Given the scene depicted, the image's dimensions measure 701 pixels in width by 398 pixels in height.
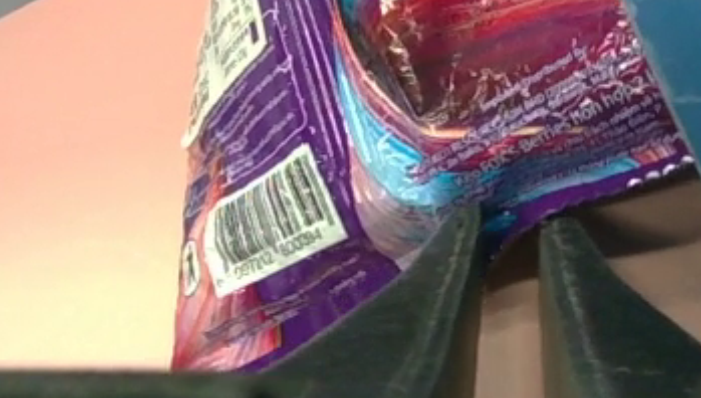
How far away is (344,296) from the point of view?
15.3 centimetres

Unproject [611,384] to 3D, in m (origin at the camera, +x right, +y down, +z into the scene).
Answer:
(0.022, 0.016, 0.074)

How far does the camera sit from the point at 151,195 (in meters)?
0.238

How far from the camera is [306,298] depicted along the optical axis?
158mm

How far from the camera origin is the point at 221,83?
0.576 feet

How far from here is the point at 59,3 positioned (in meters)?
0.335

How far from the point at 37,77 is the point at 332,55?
19.9 centimetres

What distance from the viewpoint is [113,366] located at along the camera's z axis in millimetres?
214

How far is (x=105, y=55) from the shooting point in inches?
11.51

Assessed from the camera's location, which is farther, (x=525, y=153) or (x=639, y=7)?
(x=525, y=153)

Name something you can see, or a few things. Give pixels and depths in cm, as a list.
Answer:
- packet (430, 23): 12.7 cm

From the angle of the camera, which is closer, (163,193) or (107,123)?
(163,193)

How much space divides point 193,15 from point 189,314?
0.117m

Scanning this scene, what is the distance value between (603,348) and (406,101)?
6.0 cm

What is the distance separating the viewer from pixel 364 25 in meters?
0.134

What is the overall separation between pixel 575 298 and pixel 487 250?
40 millimetres

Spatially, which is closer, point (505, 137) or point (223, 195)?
point (505, 137)

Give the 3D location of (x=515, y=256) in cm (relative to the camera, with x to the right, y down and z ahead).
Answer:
(2.9, 1.0, 15.3)
